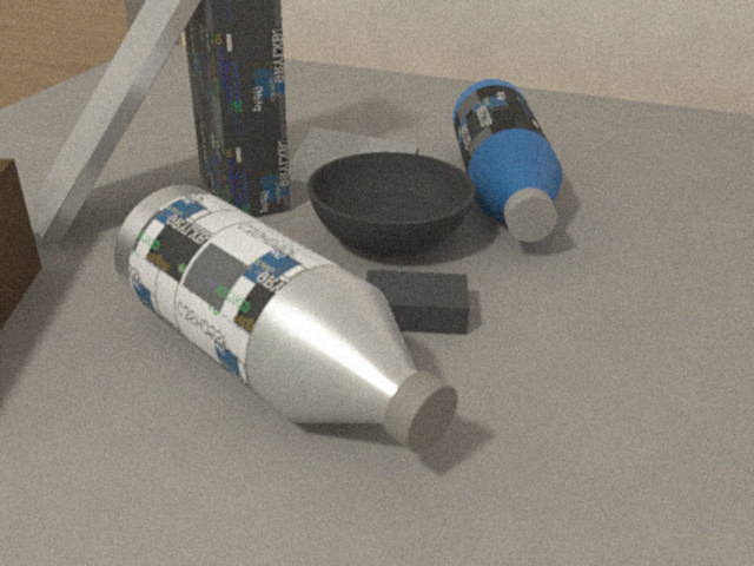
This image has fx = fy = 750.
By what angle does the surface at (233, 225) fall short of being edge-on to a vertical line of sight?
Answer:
86 deg.
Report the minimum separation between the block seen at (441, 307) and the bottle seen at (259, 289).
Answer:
2.2 cm.
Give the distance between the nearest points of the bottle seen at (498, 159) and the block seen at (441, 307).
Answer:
5.2 cm.
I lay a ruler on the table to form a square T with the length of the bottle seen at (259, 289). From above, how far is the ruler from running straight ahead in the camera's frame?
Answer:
45 deg.
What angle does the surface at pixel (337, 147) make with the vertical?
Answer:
68 deg.
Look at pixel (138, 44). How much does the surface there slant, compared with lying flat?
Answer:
53 deg.
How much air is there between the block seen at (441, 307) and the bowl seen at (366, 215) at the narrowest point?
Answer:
2.0 cm.
